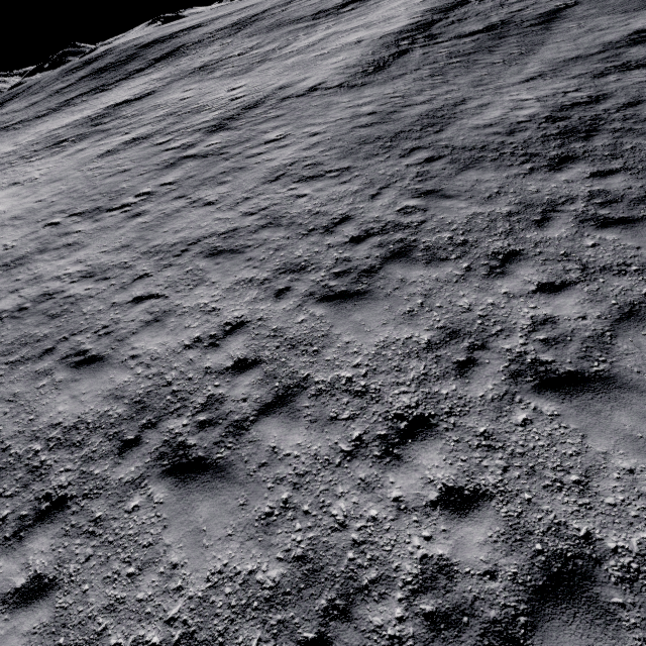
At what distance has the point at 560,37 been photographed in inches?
548

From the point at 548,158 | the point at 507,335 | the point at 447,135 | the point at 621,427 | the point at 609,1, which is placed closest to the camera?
the point at 621,427

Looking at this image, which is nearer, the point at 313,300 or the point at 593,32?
the point at 313,300

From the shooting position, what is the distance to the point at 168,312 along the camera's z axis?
25.5 feet

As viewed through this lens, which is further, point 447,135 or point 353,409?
point 447,135

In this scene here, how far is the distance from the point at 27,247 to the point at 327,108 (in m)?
13.7

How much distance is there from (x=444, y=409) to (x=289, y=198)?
7987mm

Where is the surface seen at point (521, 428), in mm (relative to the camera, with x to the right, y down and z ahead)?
(2725, 1449, 4438)

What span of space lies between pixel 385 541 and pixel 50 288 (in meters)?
11.2

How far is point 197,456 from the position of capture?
204 inches

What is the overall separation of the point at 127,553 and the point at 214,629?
1652mm

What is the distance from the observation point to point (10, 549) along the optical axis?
4844 mm

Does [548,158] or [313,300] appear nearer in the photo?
[313,300]

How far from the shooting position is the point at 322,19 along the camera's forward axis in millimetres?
33281

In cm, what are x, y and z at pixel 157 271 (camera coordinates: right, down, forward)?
(-465, -147, 911)

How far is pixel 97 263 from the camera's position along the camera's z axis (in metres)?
10.2

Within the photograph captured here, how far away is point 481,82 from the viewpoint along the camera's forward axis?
12.9m

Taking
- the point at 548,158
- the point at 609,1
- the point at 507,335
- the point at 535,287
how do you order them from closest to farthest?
the point at 507,335
the point at 535,287
the point at 548,158
the point at 609,1

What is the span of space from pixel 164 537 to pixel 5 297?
9967mm

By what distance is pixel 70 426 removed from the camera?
610cm

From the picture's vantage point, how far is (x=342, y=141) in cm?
1202

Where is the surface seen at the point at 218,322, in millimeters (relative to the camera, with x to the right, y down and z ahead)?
(-2310, -11, 7141)

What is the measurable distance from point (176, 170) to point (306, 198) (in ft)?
27.3
